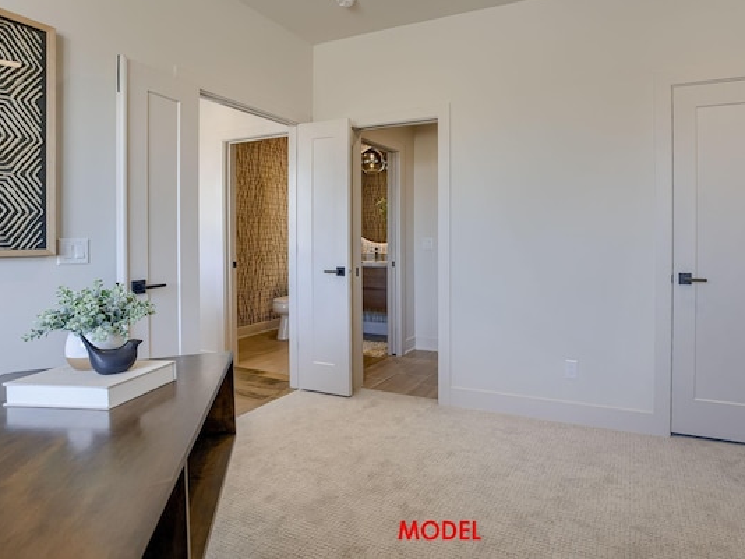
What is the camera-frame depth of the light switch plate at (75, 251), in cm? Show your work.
Edge pixels: (58, 251), (89, 251)
True size across the line of sight ≈ 14.4 cm
Apparent size = 89 - 58 = 31 px
Focal length ≈ 440 px
Depth = focal length × true size / apparent size = 440 × 14.4 / 31 = 204.4 cm
